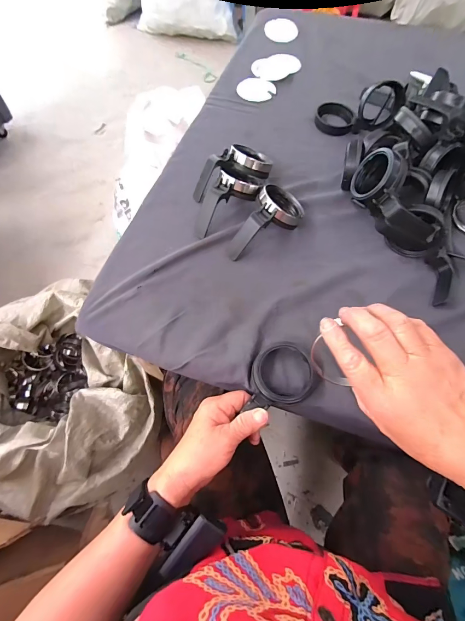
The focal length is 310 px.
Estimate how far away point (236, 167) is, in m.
0.460
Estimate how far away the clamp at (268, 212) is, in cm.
43.3
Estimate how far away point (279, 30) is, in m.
0.733
